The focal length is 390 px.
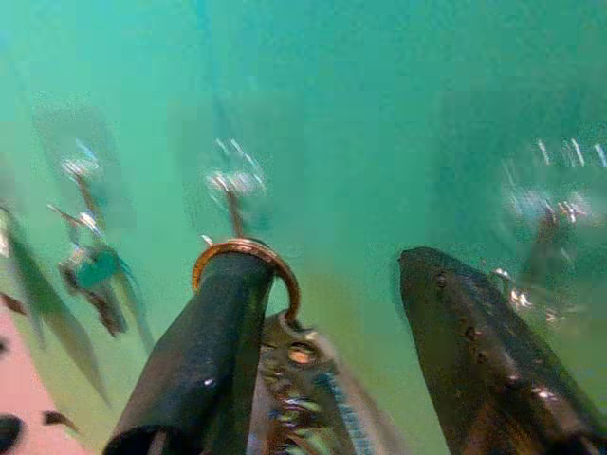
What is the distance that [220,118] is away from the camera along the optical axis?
0.13 m

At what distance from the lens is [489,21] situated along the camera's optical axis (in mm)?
78

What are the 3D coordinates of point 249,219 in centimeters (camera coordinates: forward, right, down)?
(13.6, -1.8, -0.1)

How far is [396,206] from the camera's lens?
10.5cm

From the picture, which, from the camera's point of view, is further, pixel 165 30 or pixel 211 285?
pixel 165 30

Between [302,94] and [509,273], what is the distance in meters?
0.07

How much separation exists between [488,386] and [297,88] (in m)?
0.09

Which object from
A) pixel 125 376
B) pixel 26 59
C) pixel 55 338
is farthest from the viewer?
pixel 55 338

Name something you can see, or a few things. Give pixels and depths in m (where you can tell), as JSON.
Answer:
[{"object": "brass key ring", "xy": [249, 248]}, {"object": "hook", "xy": [232, 189], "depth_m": 0.136}]

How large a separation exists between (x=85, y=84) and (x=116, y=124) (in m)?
0.02

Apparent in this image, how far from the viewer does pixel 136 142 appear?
0.507 feet

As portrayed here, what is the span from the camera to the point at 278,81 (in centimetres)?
11.0

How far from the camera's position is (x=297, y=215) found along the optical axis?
125 millimetres

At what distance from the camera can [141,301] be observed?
20.4cm

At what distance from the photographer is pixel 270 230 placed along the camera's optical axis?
0.436ft

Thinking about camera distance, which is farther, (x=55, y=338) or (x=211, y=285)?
(x=55, y=338)

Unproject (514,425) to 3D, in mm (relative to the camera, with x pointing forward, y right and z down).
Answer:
(57, 32, 31)
